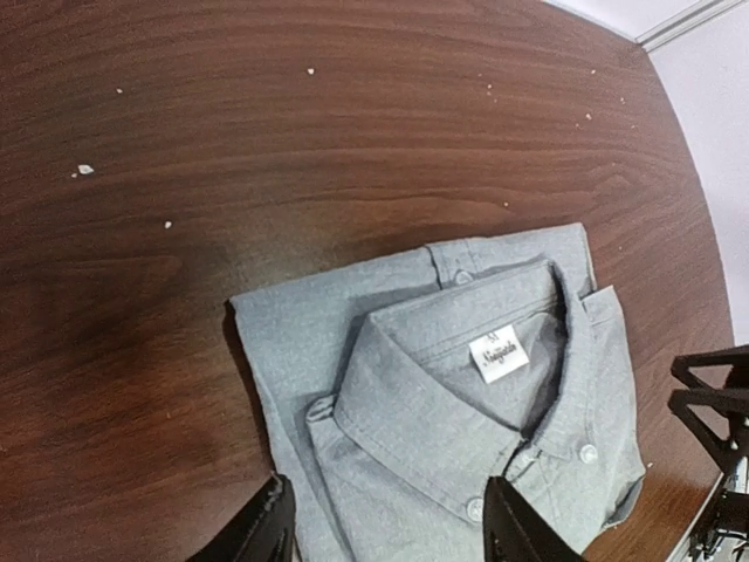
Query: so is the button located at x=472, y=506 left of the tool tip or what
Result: No
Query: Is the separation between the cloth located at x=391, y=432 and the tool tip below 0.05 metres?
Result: No
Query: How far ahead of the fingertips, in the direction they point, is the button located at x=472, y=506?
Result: Approx. 0.053 metres.
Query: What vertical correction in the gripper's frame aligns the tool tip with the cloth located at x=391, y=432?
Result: Down 0.037 metres.
